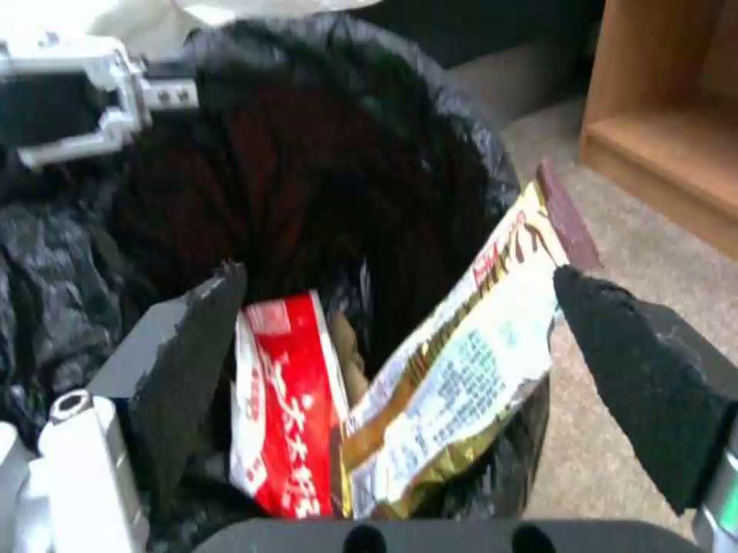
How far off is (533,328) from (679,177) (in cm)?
69.4

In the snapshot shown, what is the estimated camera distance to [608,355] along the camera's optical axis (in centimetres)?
9.3

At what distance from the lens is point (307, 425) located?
29.8 cm

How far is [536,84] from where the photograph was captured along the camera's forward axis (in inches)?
38.53

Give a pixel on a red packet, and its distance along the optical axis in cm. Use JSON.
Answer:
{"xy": [280, 406], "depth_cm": 30.0}

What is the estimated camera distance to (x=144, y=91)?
235mm

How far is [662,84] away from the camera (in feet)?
2.62

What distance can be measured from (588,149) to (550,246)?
0.80 m

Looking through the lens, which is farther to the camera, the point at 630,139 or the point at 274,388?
the point at 630,139

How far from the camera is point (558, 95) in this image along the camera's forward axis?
105.5 centimetres

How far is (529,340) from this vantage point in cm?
13.7

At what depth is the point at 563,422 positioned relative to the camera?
1.506 ft

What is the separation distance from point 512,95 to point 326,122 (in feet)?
2.64

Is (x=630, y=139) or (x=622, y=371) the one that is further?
(x=630, y=139)

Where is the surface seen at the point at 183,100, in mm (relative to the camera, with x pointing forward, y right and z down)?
(241, -120, -86)

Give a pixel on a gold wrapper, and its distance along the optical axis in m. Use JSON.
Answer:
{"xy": [462, 361], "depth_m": 0.169}

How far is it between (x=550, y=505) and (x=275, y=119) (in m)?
0.40

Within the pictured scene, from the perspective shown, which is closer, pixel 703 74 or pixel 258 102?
pixel 258 102

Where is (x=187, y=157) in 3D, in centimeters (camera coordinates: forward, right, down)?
(27.2, -13.3, -6.6)

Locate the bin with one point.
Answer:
(324,154)
